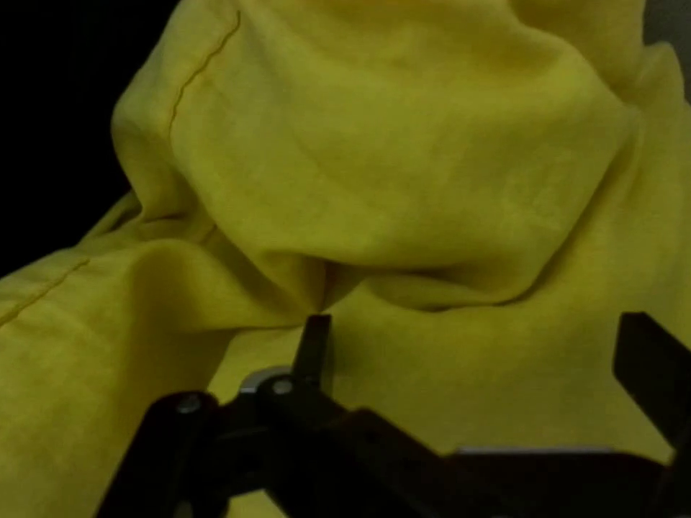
Given point 232,429 and point 440,146, return the one farther from the camera.
point 440,146
Depth to point 379,446, please. Use centimetres. A rough figure will do. Say it as you would aloud.
nine centimetres
What distance separates point 624,328 from the camera (centimetres)? A rough figure will do. Say it as you would aloud.
fifteen centimetres
What's the range from the camera to point 674,44 (centimetres)? A rough figure will do. Say it as you would aloud.
thirty centimetres
Kindly provide the distance between point 440,146 and point 232,429. Use centimetres. A rough figure will do. Say it as you would aloud.
ten centimetres
How far off is point 463,496 from whoever took this picture (centimetres)? A rough figure will do. Say it as you would aloud.
seven centimetres
At what distance from the camera does point 179,397 appear (centimetres)? A rough figure will do. Say it as you would aloud.
eleven centimetres
